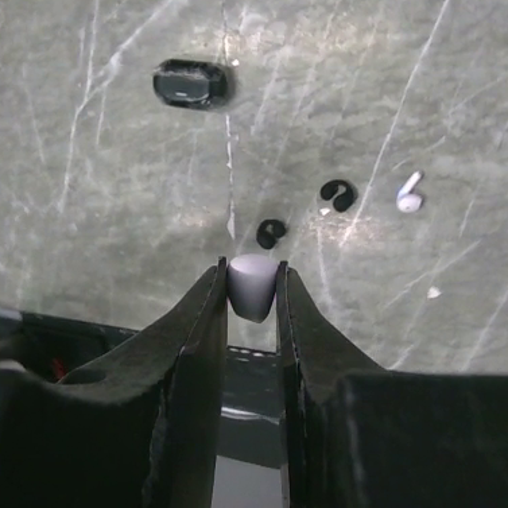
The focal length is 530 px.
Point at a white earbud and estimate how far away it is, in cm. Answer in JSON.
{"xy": [408, 202], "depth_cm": 39.8}
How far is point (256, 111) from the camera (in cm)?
44.0
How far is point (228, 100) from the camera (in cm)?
44.7
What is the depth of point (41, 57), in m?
0.512
